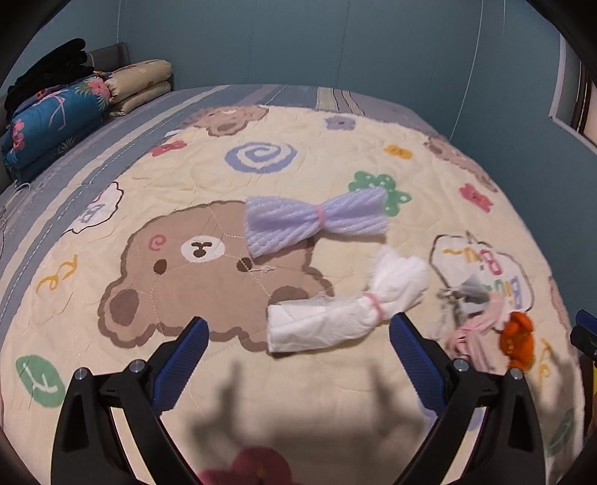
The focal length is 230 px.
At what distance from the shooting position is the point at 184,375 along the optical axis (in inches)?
3.07

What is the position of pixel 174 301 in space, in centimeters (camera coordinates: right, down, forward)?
(-11.0, 4.2, 17.8)

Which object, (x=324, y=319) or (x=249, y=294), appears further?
(x=249, y=294)

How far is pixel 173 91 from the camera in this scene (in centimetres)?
119.7

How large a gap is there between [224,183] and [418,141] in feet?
1.44

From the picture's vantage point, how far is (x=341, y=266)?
218 mm

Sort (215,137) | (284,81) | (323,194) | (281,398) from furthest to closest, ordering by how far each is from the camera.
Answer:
(284,81) → (215,137) → (323,194) → (281,398)

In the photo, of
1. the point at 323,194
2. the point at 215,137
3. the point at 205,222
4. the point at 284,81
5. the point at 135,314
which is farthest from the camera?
the point at 284,81

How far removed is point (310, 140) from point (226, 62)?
54.61 inches

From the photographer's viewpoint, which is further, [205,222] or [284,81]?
[284,81]

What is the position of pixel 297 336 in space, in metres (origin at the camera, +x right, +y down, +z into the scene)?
(-0.001, 0.055, 0.146)

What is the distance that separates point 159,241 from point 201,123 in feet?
1.26

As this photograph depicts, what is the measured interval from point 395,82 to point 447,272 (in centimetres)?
144.2

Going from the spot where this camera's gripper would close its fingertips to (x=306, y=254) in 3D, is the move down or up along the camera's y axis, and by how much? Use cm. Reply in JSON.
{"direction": "up", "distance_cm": 3.4}

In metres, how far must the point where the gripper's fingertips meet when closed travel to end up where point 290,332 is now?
0.02

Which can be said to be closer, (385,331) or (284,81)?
(385,331)

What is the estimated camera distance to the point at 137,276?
186mm

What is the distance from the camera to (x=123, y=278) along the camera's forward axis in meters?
0.18

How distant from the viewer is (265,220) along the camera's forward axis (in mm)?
210

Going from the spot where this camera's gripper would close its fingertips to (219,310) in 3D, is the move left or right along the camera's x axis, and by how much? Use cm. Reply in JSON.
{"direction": "left", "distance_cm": 6.6}

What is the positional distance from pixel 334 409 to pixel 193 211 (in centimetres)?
25.3

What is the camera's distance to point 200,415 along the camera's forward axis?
0.12 metres

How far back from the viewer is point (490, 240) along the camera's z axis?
0.26 meters

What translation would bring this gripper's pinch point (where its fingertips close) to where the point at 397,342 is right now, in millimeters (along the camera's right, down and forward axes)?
(49, 9, -30)

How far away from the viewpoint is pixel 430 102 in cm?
107.8

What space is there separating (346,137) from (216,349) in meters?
0.43

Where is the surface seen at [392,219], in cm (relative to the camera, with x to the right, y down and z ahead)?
(11.7, -4.3, 26.9)
